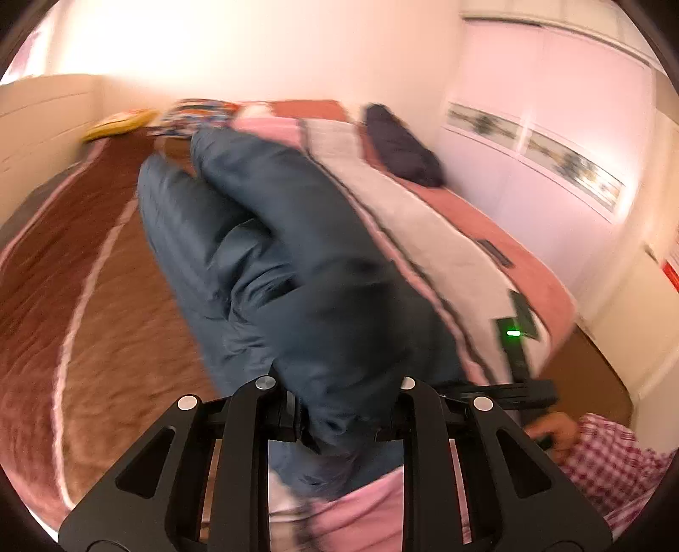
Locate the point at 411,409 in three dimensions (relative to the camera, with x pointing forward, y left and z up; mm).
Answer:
(67, -23, -40)

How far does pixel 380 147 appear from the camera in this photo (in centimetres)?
124.0

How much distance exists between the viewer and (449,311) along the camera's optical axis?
0.49 meters

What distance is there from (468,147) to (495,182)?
14.63 inches

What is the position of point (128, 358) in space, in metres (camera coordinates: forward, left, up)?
(0.265, 0.284, -0.117)

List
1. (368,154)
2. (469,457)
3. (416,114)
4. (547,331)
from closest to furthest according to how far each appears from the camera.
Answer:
(469,457) → (547,331) → (368,154) → (416,114)

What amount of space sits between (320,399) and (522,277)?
2.849 ft

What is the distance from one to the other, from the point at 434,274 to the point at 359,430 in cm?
56.3

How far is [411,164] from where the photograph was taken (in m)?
1.12

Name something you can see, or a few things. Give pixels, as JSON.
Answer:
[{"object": "brown blanket", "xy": [85, 276]}, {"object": "big dark blue quilted jacket", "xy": [297, 263]}]

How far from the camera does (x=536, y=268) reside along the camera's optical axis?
2.514 ft

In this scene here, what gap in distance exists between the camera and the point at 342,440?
0.07m

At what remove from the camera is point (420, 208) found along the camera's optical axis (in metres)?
0.89

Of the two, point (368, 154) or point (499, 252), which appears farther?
point (368, 154)

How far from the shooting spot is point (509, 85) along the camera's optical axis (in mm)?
1178

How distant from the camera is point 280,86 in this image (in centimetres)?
128.6

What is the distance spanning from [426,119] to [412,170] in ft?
3.70

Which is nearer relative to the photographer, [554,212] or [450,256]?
[450,256]
